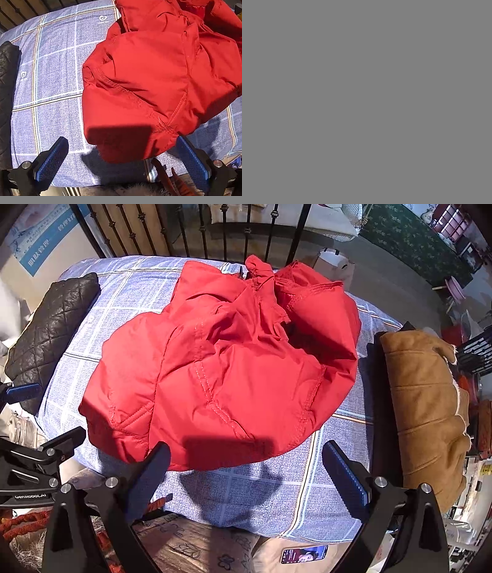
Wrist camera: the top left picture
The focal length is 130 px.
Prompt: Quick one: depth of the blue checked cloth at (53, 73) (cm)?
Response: about 38.0 cm

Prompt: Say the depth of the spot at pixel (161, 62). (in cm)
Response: about 19.7 cm

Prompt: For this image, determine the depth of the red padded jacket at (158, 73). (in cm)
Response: about 19.6 cm

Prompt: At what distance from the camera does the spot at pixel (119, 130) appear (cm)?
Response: about 21.7 cm

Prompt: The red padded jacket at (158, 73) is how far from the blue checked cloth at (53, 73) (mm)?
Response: about 328 mm

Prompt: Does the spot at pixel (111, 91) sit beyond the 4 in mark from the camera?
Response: yes

